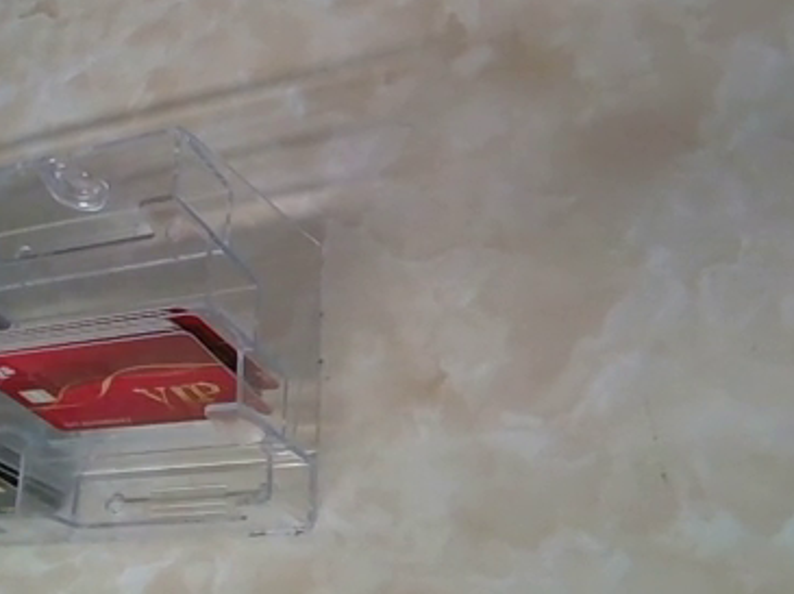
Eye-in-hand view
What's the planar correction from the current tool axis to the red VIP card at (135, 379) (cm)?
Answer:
left by 8.1 cm / down by 10.2 cm
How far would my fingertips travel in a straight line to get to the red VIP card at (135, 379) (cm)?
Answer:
19.6 cm
